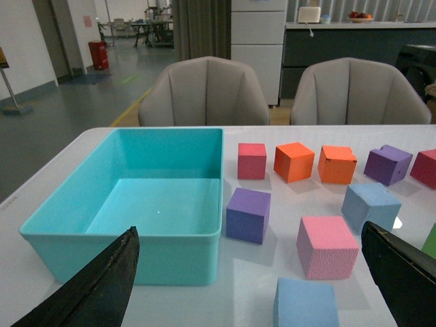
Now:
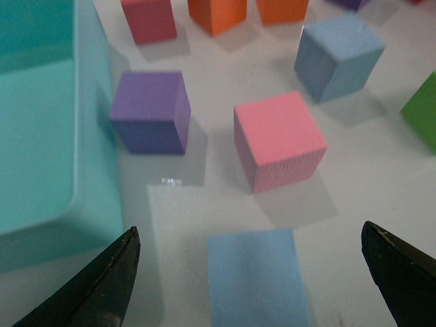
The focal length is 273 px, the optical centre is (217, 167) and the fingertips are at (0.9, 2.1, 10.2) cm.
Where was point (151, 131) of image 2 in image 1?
[247, 222]
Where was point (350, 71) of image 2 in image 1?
[379, 215]
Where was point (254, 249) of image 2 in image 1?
[308, 291]
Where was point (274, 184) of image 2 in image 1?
[323, 273]
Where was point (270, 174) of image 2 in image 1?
[321, 260]
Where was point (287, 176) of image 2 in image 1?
[331, 268]
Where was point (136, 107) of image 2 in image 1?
[243, 205]
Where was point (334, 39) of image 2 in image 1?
[367, 194]
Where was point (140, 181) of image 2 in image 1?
[229, 254]
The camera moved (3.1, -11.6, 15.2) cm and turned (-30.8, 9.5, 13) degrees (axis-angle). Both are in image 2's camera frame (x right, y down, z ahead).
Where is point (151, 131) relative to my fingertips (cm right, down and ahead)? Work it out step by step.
In image 1: (247, 222)
Lens distortion: small
Without the rotation = (247, 222) rotated by (30.8, -9.5, -13) degrees = (196, 69)
Parallax in y = 69 - 131 = -62 px
Pixels from centre = 69 - 167 = -98 px
Depth = (focal length × move down - pixels from centre × move ahead) / parallax = (273 × (-11.6) - (-98) × 15.2) / (-62) = (-3166.8 - (-1489.6)) / (-62) = -1677.2 / (-62) = 27.1 cm
Right of the camera = (x - centre x) × depth / focal length = (151 - 217) × 27.1 / 273 = -6.6 cm
Down from the camera = (y - centre y) × depth / focal length = (131 - 167) × 27.1 / 273 = -3.6 cm
Offset = (right, down, depth) - fingertips = (-6.6, -3.6, 27.1) - (0.9, 2.1, 10.2) = (-7.5, -5.7, 16.9) cm
Between the fingers? no
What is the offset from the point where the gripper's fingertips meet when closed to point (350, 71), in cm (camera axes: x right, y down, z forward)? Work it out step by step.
In image 1: (379, 215)
Lens distortion: small
Without the rotation = (379, 215) rotated by (30.8, -9.5, -13) degrees = (323, 32)
Parallax in y = 32 - 71 = -39 px
Pixels from centre = 32 - 167 = -135 px
Depth = (focal length × move down - pixels from centre × move ahead) / parallax = (273 × (-11.6) - (-135) × 15.2) / (-39) = (-3166.8 - (-2052)) / (-39) = -1114.8 / (-39) = 28.6 cm
Right of the camera ≈ 14.1 cm
Down from the camera ≈ -10.2 cm
Offset = (right, down, depth) - fingertips = (14.1, -10.2, 28.6) - (0.9, 2.1, 10.2) = (13.2, -12.3, 18.4) cm
Between the fingers? no
